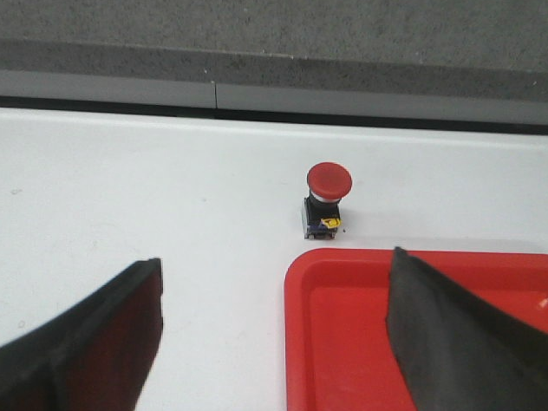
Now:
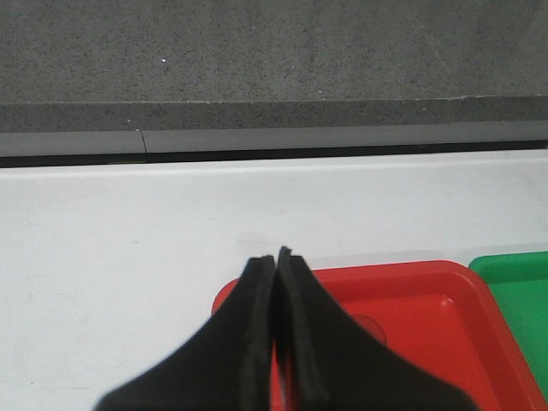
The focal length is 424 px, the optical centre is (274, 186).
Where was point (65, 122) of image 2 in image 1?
[140, 68]
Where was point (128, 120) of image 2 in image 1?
[205, 70]
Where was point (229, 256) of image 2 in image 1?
[300, 225]
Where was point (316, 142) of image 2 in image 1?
[400, 113]
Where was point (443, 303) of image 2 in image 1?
[542, 302]
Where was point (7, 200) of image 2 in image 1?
[75, 145]
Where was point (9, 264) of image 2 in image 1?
[76, 210]
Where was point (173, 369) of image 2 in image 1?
on the gripper
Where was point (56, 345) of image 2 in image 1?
hidden
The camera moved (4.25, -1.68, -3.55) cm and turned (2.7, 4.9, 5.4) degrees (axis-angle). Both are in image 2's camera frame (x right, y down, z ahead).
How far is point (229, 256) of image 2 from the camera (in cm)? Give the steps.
Same point in image 1: (300, 225)
Lens distortion: small
With the camera's turn undone = (300, 225) rotated by (-2.7, -4.9, -5.4) degrees = (268, 244)
Disparity in x = 268 − 229 = 39 px
Pixels from centre = 268 − 274 = -6 px
Depth = (focal length × move right − pixels from centre × move ahead) / disparity = (424 × 4.25 − (-6) × (-3.55)) / 39 = (1802 − 21.3) / 39 = 1780.7 / 39 = 45.7 cm
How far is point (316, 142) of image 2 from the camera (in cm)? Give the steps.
Same point in image 1: (400, 113)
Lens distortion: small
With the camera's turn undone = (400, 113) rotated by (-2.7, -4.9, -5.4) degrees = (354, 125)
Disparity in x = 354 − 316 = 38 px
Pixels from centre = 354 − 274 = 80 px
Depth = (focal length × move right − pixels from centre × move ahead) / disparity = (424 × 4.25 − 80 × (-3.55)) / 38 = (1802 − (-284)) / 38 = 2086 / 38 = 54.9 cm
